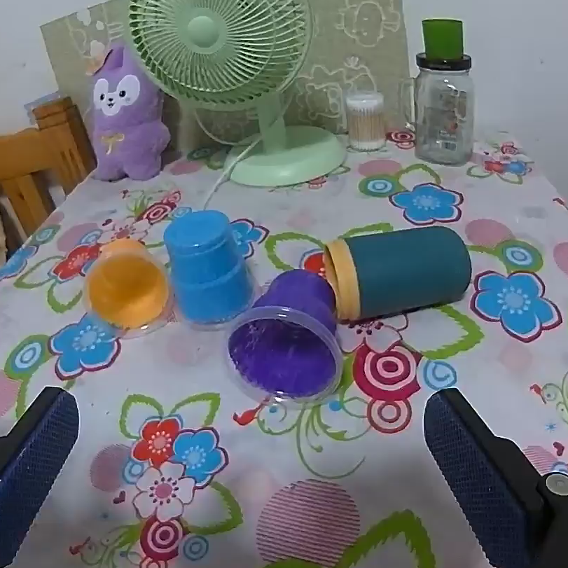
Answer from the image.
Tap the purple plush toy @ 125,113 on its side nearest the green fan @ 226,29. Does it scoot left or right as the camera sees it?
Answer: Left.
Of the purple plush toy @ 125,113 and the orange cup @ 126,291, is the orange cup @ 126,291 the one that isn't nearer the camera?
Answer: No.
With fake shallow focus locked on the nearest part of the scene, which of the purple plush toy @ 125,113 or the purple cup @ 289,338 would look crisper?
Answer: The purple cup.
Which border of the frame, right or left, lies furthest from the orange cup @ 126,291?
Answer: Right.
Would turning the camera to the left make the teal cup @ 408,271 drift toward the edge of the frame?
Answer: Yes.
Which way would you flick the green fan @ 226,29, left or right from the camera's view, to widen its gap to the teal cup @ 408,271?
Answer: Left.
